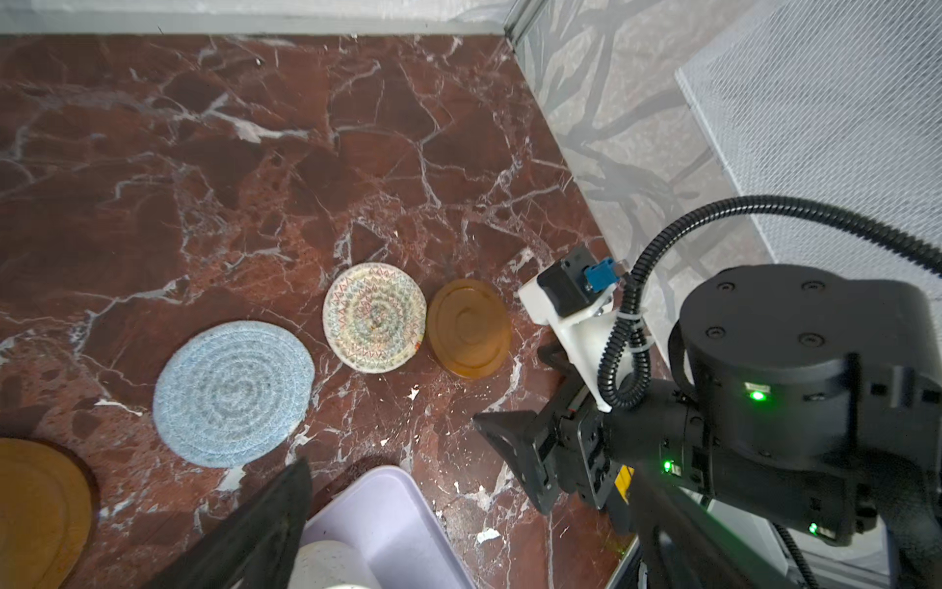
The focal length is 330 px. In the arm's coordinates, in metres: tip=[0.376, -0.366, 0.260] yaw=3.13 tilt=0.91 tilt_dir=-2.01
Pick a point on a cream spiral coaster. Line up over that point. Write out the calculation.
Cream spiral coaster: at (374, 303)
Going straight down, the gripper lands at: (338, 439)
Error right in the picture ≈ 0.020 m
Error up in the picture ≈ 0.120 m
Picture right, in the arm's axes = (cos(yaw), sin(yaw)) = (cos(3.13), sin(3.13)) = (-1.000, 0.012)
Picture up, in the arm's axes = (-sin(yaw), cos(yaw)) = (-0.012, -1.000)
Move = error right × picture right + error up × picture up = 0.020 × (-1.000, 0.012) + 0.120 × (-0.012, -1.000) = (-0.021, -0.120) m
New position = tip + move = (0.376, -0.366) + (-0.021, -0.120) = (0.355, -0.486) m
Distance to move = √((-0.021)² + (-0.120)²) = 0.122 m
Lined up already (within 0.02 m)? 0.122 ≥ 0.02, so no
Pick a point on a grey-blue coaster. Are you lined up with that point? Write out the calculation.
Grey-blue coaster: at (233, 383)
Going straight down, the gripper lands at: (338, 439)
Error right in the picture ≈ -0.086 m
Error up in the picture ≈ 0.042 m
Picture right, in the arm's axes = (cos(yaw), sin(yaw)) = (cos(3.13), sin(3.13)) = (-1.000, 0.012)
Picture up, in the arm's axes = (-sin(yaw), cos(yaw)) = (-0.012, -1.000)
Move = error right × picture right + error up × picture up = -0.086 × (-1.000, 0.012) + 0.042 × (-0.012, -1.000) = (0.085, -0.043) m
New position = tip + move = (0.376, -0.366) + (0.085, -0.043) = (0.461, -0.409) m
Distance to move = √(0.085² + (-0.043)²) = 0.095 m
Lined up (within 0.02 m)? 0.095 ≥ 0.02, so no
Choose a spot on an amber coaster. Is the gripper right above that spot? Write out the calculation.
Amber coaster: at (469, 322)
Going straight down, the gripper lands at: (338, 439)
Error right in the picture ≈ 0.129 m
Error up in the picture ≈ 0.114 m
Picture right, in the arm's axes = (cos(yaw), sin(yaw)) = (cos(3.13), sin(3.13)) = (-1.000, 0.012)
Picture up, in the arm's axes = (-sin(yaw), cos(yaw)) = (-0.012, -1.000)
Move = error right × picture right + error up × picture up = 0.129 × (-1.000, 0.012) + 0.114 × (-0.012, -1.000) = (-0.130, -0.112) m
New position = tip + move = (0.376, -0.366) + (-0.130, -0.112) = (0.246, -0.478) m
Distance to move = √((-0.130)² + (-0.112)²) = 0.172 m
Lined up (within 0.02 m)? 0.172 ≥ 0.02, so no
